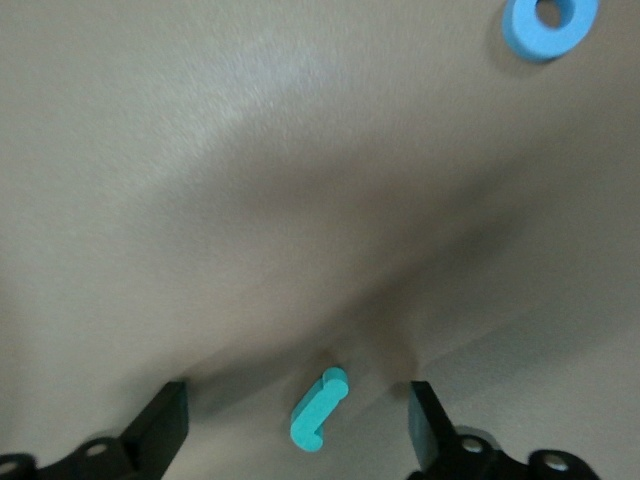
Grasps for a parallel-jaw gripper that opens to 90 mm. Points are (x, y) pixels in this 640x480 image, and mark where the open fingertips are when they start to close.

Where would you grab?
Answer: [[273, 388], [359, 417]]

